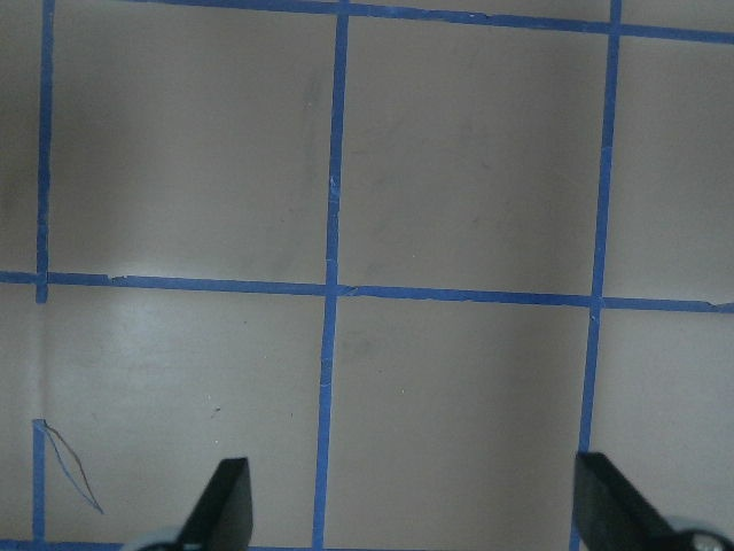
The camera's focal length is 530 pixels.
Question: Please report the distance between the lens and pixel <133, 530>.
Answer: approximately 47.1 centimetres

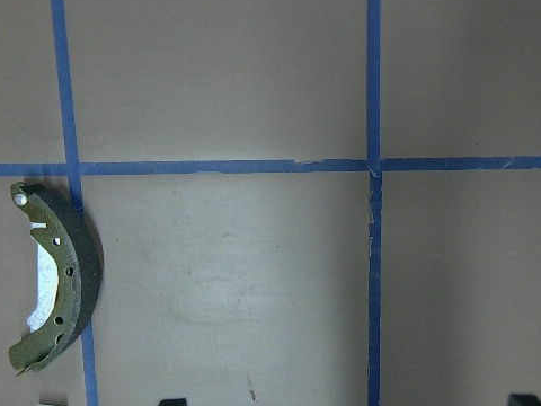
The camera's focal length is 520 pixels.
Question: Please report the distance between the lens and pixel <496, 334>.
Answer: approximately 41.8 centimetres

